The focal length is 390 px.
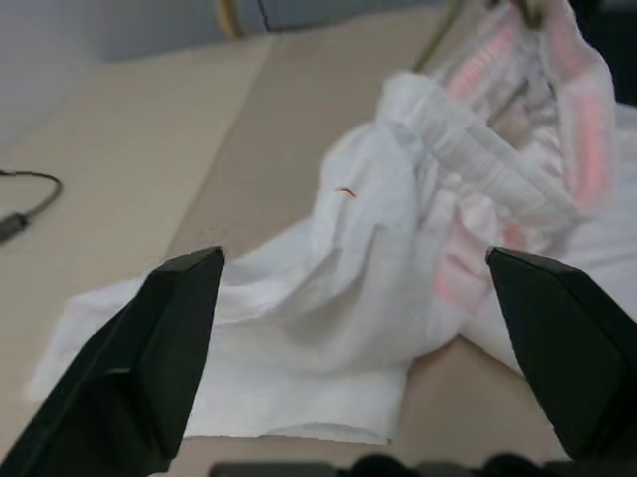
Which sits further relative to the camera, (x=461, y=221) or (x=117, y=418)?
(x=461, y=221)

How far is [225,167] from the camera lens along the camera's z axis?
412 millimetres

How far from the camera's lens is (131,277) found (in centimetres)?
33.7

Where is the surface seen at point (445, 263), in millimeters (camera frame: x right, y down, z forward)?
(83, 16, 256)

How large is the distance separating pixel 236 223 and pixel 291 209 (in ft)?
0.167

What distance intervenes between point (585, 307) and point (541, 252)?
0.674 ft

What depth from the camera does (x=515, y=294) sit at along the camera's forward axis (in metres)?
0.092

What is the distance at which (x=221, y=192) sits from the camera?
38.3 cm

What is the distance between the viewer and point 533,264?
0.086 metres

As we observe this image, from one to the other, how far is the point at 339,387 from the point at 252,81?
1.477 feet

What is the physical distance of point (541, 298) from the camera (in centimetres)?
8.1

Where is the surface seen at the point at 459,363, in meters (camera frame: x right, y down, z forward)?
(0.081, 0.071, 0.224)

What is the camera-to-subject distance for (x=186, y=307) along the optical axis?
0.076 m

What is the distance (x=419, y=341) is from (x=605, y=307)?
0.548 ft

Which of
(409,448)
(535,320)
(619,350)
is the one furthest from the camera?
(409,448)

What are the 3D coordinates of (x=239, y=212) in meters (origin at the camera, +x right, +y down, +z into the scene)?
(-0.070, -0.025, 0.354)

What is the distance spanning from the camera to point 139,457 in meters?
0.066

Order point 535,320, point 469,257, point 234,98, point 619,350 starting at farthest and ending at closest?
point 234,98 → point 469,257 → point 535,320 → point 619,350

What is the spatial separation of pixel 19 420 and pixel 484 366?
308 millimetres

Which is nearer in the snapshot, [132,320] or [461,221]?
[132,320]

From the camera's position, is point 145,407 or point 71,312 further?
point 71,312

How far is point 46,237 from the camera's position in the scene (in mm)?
410

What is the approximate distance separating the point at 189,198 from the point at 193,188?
0.051 ft
